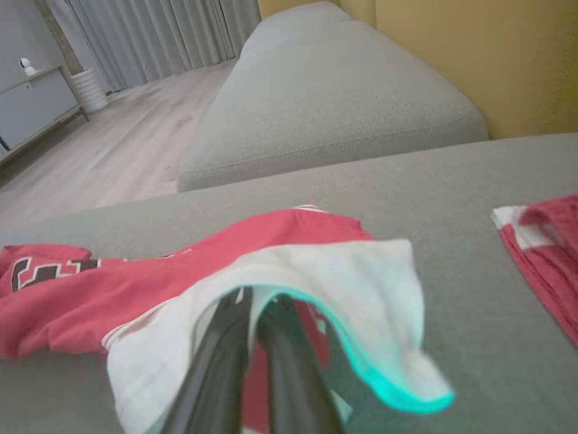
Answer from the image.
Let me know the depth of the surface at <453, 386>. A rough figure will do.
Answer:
15 cm
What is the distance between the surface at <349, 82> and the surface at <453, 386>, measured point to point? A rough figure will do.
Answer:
59 cm
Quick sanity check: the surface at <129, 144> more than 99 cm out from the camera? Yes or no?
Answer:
Yes
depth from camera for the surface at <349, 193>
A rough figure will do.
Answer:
31 cm
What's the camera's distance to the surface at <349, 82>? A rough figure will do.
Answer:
62 cm
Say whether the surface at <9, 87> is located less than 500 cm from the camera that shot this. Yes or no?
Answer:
Yes
